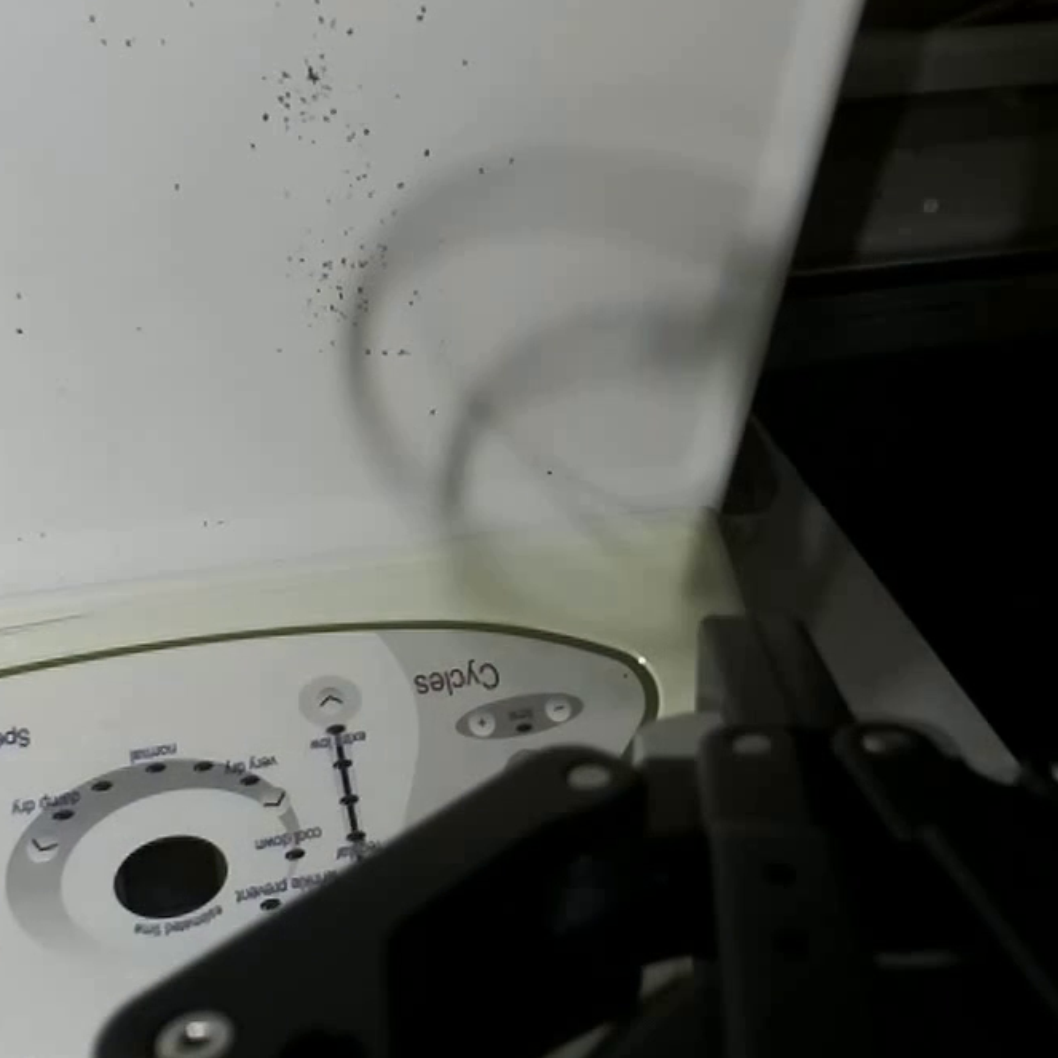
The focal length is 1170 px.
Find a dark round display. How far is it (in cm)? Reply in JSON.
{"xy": [176, 868], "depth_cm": 37.7}
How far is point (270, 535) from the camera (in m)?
0.42
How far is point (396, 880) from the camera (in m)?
0.10
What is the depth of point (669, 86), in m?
0.35
